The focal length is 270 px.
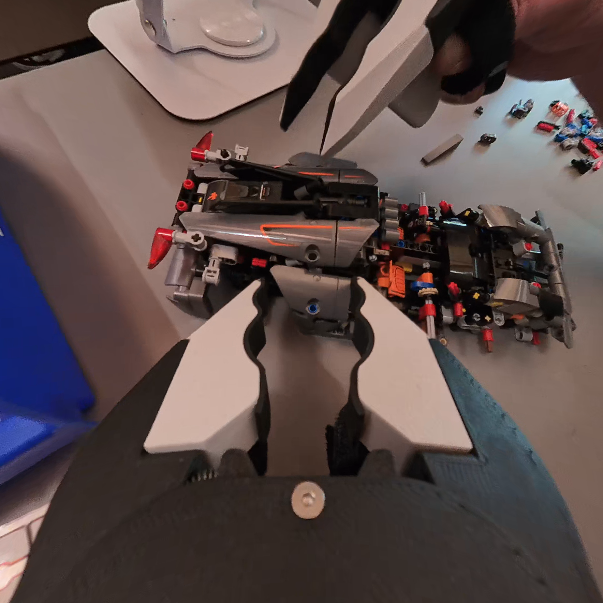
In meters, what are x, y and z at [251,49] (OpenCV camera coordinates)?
(-0.048, -0.246, 0.277)

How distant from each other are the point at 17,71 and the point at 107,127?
0.098 metres

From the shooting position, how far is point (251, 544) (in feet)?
0.141

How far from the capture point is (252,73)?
27.2 cm

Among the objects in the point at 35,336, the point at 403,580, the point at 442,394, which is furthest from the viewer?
the point at 35,336

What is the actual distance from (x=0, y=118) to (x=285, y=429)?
316 mm

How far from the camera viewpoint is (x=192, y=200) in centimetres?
16.7

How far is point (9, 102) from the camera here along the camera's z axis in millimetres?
230

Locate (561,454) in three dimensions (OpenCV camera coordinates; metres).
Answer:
(0.178, 0.105, 0.179)

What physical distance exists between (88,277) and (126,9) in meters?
0.285

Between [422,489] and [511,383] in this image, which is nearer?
[422,489]

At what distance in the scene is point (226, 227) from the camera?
14.9 centimetres

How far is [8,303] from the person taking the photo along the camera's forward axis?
0.422 ft

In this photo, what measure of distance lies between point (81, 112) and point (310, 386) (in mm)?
286

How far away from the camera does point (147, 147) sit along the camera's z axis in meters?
0.231

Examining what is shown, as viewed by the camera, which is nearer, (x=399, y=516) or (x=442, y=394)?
(x=399, y=516)

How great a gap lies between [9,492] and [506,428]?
222mm

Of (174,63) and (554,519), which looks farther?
(174,63)

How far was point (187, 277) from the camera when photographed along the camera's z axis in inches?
6.14

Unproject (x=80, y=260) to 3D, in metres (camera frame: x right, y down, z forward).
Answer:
(-0.148, -0.027, 0.190)

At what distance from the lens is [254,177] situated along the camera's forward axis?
0.163 metres

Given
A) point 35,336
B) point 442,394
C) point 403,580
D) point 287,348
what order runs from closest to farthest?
point 403,580 → point 442,394 → point 35,336 → point 287,348

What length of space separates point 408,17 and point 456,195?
168 millimetres
